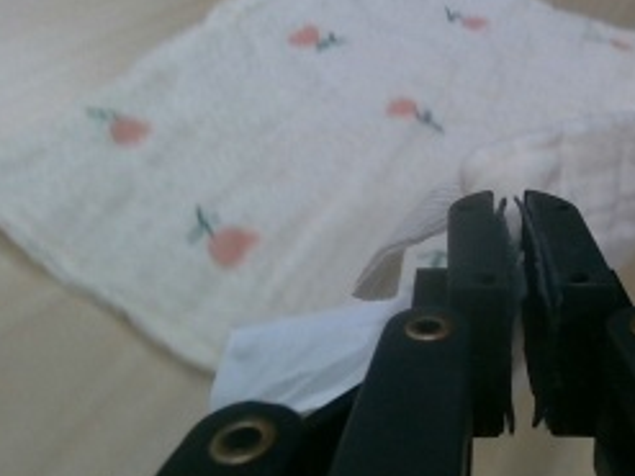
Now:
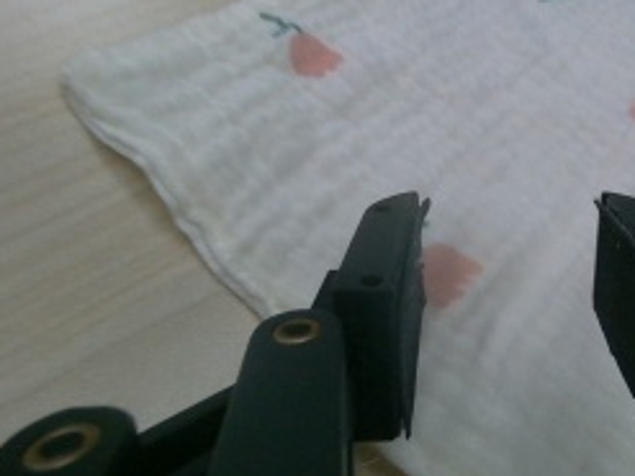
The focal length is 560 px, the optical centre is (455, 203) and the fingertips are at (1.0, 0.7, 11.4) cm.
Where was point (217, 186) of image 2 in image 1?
[59, 227]
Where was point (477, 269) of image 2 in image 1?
[257, 239]
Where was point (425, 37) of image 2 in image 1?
[219, 97]
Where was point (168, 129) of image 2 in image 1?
[19, 200]
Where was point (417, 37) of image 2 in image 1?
[212, 99]
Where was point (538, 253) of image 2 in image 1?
[308, 219]
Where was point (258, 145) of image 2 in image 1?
[89, 196]
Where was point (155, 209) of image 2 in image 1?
[14, 254]
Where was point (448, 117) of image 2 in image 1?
[238, 147]
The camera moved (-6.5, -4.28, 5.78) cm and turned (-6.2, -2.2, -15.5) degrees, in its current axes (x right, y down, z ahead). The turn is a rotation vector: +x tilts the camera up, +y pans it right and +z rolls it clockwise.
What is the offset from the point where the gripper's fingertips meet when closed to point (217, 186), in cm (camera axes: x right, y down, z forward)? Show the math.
Same point in image 1: (59, 227)
Lens distortion: small
With the camera's turn undone = (59, 227) rotated by (6.2, 2.2, 15.5) degrees = (102, 65)
Parallax in y = 65 - 186 = -121 px
Pixels from centre = 65 - 203 = -138 px
Depth = (focal length * move down - pixels from centre * move ahead) / parallax = (560 * (-4.28) - (-138) * 5.78) / (-121) = (-2396.8 - (-797.64)) / (-121) = -1599.16 / (-121) = 13.2 cm
Right of the camera = (x - centre x) * depth / focal length = (217 - 455) * 13.2 / 560 = -5.6 cm
Down from the camera = (y - centre y) * depth / focal length = (186 - 203) * 13.2 / 560 = -0.4 cm
Offset = (right, down, depth) - fingertips = (-5.6, -0.4, 13.2) - (1.0, 0.7, 11.4) = (-6.6, -1.1, 1.8) cm
Between the fingers? no
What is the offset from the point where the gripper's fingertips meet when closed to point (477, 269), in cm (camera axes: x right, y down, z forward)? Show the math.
Same point in image 1: (257, 239)
Lens distortion: small
With the camera's turn undone = (257, 239) rotated by (6.2, 2.2, 15.5) degrees = (286, 128)
Parallax in x = 286 - 477 = -191 px
Pixels from centre = 286 - 455 = -169 px
Depth = (focal length * move right - pixels from centre * move ahead) / parallax = (560 * (-6.5) - (-169) * 5.78) / (-191) = (-3640 - (-976.82)) / (-191) = -2663.18 / (-191) = 13.9 cm
Right of the camera = (x - centre x) * depth / focal length = (477 - 455) * 13.9 / 560 = 0.5 cm
Down from the camera = (y - centre y) * depth / focal length = (269 - 203) * 13.9 / 560 = 1.6 cm
Offset = (right, down, depth) - fingertips = (0.5, 1.6, 13.9) - (1.0, 0.7, 11.4) = (-0.5, 0.9, 2.5) cm
Between the fingers? no
